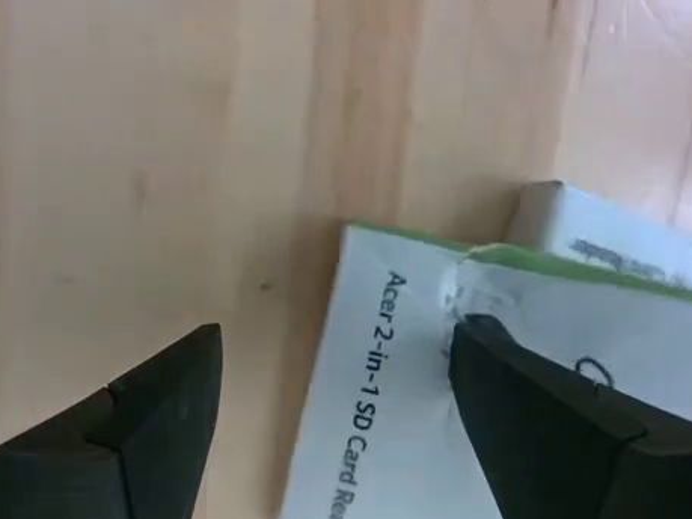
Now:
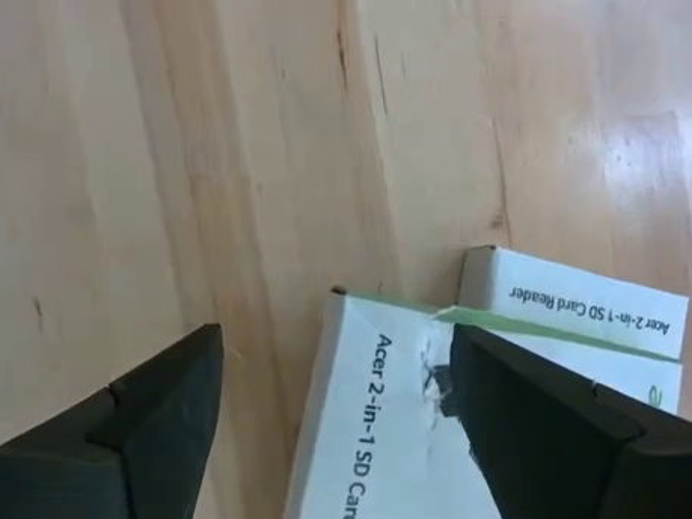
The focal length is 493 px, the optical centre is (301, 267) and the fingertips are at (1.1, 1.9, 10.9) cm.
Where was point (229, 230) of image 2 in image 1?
[373, 158]
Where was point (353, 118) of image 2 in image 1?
[546, 72]
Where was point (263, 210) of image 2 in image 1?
[415, 147]
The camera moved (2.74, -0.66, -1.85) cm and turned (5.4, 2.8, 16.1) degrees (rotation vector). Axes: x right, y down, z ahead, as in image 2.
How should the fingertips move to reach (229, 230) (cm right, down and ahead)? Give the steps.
In image 1: (373, 158)
Lens distortion: small
Without the rotation = (373, 158) rotated by (-5.4, -2.8, -16.1) degrees = (322, 194)
Shift in x = 322 - 229 = 93 px
Pixels from centre = 322 - 301 = 21 px
Depth = (focal length × move right - pixels from centre × move ahead) / shift = (493 × 2.74 - 21 × (-1.85)) / 93 = (1350.82 - (-38.85)) / 93 = 1389.67 / 93 = 14.9 cm
Right of the camera = (x - centre x) × depth / focal length = (229 - 301) × 14.9 / 493 = -2.2 cm
Down from the camera = (y - centre y) × depth / focal length = (230 - 267) × 14.9 / 493 = -1.1 cm
Offset = (right, down, depth) - fingertips = (-2.2, -1.1, 14.9) - (1.1, 1.9, 10.9) = (-3.3, -3.0, 4.0) cm
Is that point where the fingertips would close? no
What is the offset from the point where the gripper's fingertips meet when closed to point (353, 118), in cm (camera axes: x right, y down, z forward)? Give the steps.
In image 1: (546, 72)
Lens distortion: small
Without the rotation = (546, 72) rotated by (-5.4, -2.8, -16.1) degrees = (455, 74)
Shift in x = 455 - 353 = 102 px
Pixels from centre = 455 - 301 = 154 px
Depth = (focal length × move right - pixels from centre × move ahead) / shift = (493 × 2.74 - 154 × (-1.85)) / 102 = (1350.82 - (-284.9)) / 102 = 1635.72 / 102 = 16.0 cm
Right of the camera = (x - centre x) × depth / focal length = (353 - 301) × 16.0 / 493 = 1.7 cm
Down from the camera = (y - centre y) × depth / focal length = (118 - 267) × 16.0 / 493 = -4.8 cm
Offset = (right, down, depth) - fingertips = (1.7, -4.8, 16.0) - (1.1, 1.9, 10.9) = (0.6, -6.7, 5.1) cm
Is that point where the fingertips would close? no
